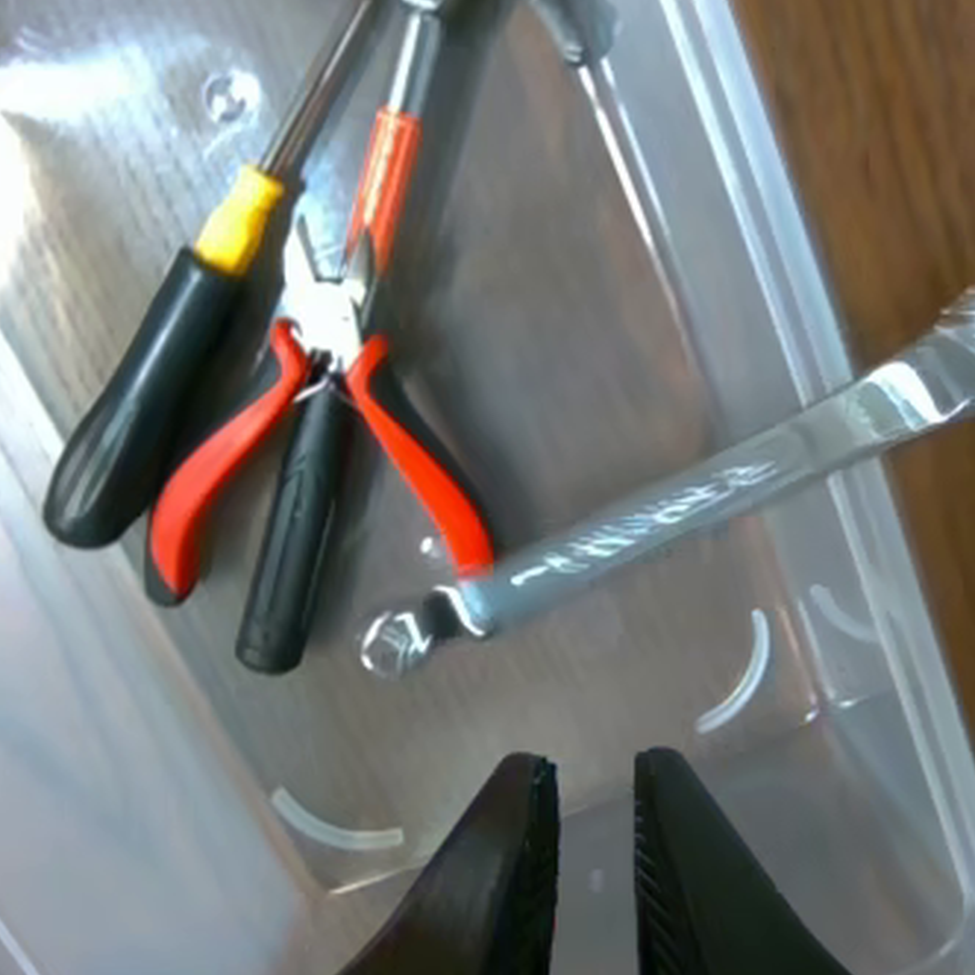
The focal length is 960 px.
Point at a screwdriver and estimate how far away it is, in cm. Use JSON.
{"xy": [107, 477], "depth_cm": 22.4}
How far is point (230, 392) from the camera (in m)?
0.236
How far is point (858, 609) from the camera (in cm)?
25.9
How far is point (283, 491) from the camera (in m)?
0.234
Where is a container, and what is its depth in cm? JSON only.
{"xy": [113, 823], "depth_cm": 27.3}
